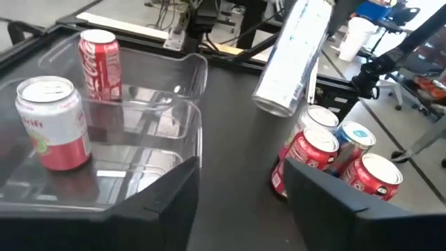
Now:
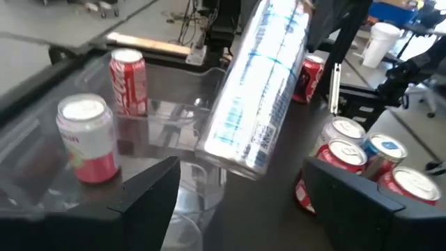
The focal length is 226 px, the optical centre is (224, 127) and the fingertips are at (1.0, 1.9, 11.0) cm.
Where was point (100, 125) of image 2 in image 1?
[67, 109]
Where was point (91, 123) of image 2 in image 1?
[57, 107]
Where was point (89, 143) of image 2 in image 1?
[55, 128]
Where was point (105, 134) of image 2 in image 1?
[73, 119]
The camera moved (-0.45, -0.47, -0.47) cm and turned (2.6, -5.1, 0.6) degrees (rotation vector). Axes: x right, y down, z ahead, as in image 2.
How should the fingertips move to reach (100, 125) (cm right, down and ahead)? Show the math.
Match in image 1: (67, 109)
Lens distortion: small
Corrected for the turn = (67, 109) rotated by (-2.6, 5.1, -0.6) degrees = (95, 121)
Disparity in x = 95 - 100 = -5 px, too small to triangulate
Estimated depth ~ 29.7 cm
Right of the camera ~ -16.5 cm
Down from the camera ~ -0.3 cm
From the fingertips = (right, down, depth) - fingertips = (-16.5, -0.3, 29.7) - (1.0, 1.9, 11.0) = (-17.5, -2.2, 18.7) cm
Between the fingers? no
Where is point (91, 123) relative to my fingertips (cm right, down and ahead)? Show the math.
Match in image 1: (57, 107)
Lens distortion: small
Corrected for the turn = (57, 107) rotated by (-2.6, 5.1, -0.6) degrees = (87, 120)
Disparity in x = 87 - 91 = -4 px, too small to triangulate
Estimated depth ~ 29.1 cm
Right of the camera ~ -17.3 cm
Down from the camera ~ -0.5 cm
From the fingertips = (right, down, depth) - fingertips = (-17.3, -0.5, 29.1) - (1.0, 1.9, 11.0) = (-18.3, -2.4, 18.1) cm
Between the fingers? no
